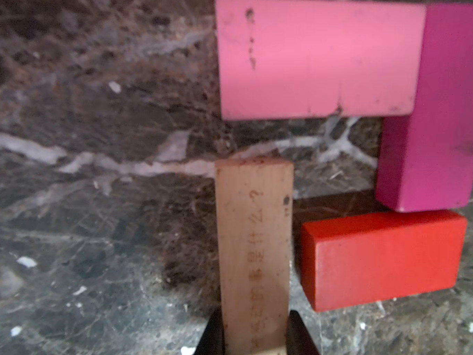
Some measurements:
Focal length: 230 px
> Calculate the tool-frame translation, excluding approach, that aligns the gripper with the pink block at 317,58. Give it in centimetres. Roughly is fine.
right: 2, up: 9
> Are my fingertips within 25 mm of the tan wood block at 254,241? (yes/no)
no
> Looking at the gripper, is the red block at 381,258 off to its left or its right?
right
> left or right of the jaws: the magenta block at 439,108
right
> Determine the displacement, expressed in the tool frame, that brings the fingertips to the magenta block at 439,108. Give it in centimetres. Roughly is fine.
right: 6, up: 8, forward: 2
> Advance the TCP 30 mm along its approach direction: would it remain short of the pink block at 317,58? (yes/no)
no
